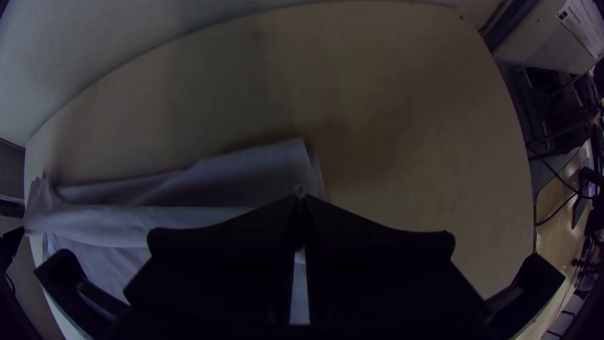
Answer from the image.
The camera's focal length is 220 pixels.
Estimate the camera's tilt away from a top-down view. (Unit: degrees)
7 degrees
